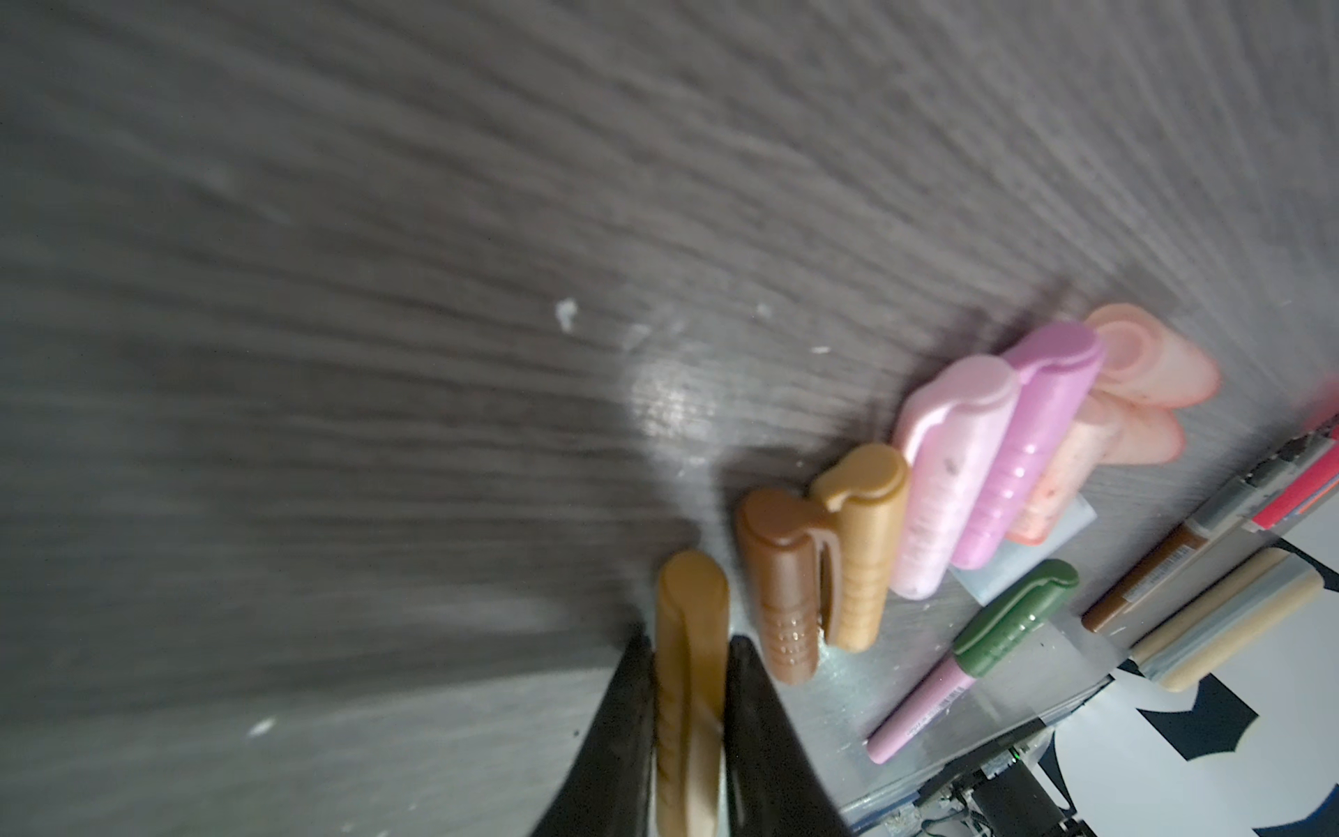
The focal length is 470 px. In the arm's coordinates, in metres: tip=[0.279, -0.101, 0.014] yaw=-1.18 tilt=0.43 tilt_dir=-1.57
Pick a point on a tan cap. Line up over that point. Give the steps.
Tan cap: at (692, 653)
Spot straight below the gripper: (682, 670)
Offset right in the image: about -0.001 m
Offset up in the image: about 0.019 m
Image right, in the arm's axes = (cos(yaw), sin(yaw)) = (cos(-1.18), sin(-1.18)) = (0.381, -0.925)
Image up, in the arm's axes = (-sin(yaw), cos(yaw)) = (0.925, 0.381)
Move = offset right * image right + offset up * image up = -0.001 * (0.381, -0.925) + 0.019 * (0.925, 0.381) = (0.017, 0.008) m
Goal = tip + move = (0.279, -0.101) + (0.017, 0.008) = (0.296, -0.093) m
Distance to move = sqrt(0.017^2 + 0.008^2) = 0.019 m
Lined up before the move (within 0.02 m)? 0.019 < 0.02, so yes
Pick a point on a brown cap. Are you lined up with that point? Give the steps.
Brown cap: at (778, 586)
Spot straight below the gripper: (682, 670)
Offset right in the image: about 0.015 m
Offset up in the image: about 0.025 m
Image right, in the arm's axes = (cos(yaw), sin(yaw)) = (cos(-1.18), sin(-1.18)) = (0.381, -0.925)
Image up, in the arm's axes = (-sin(yaw), cos(yaw)) = (0.925, 0.381)
Move = offset right * image right + offset up * image up = 0.015 * (0.381, -0.925) + 0.025 * (0.925, 0.381) = (0.029, -0.004) m
Goal = tip + move = (0.279, -0.101) + (0.029, -0.004) = (0.308, -0.105) m
Distance to move = sqrt(0.029^2 + (-0.004)^2) = 0.029 m
Lined up (within 0.02 m)? 0.029 >= 0.02, so no
